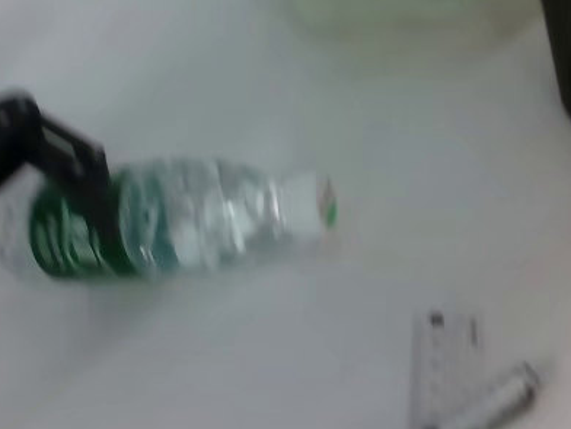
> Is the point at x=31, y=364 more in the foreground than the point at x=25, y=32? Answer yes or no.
Yes.
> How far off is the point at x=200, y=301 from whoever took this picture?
450 millimetres from the camera.
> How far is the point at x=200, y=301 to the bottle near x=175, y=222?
Close to 45 millimetres.
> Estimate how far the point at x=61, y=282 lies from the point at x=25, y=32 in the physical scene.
About 264 millimetres, straight-line.
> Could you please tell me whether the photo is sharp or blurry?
Quite blurry
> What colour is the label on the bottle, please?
Green
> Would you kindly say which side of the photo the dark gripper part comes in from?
The dark gripper part comes in from the left side.
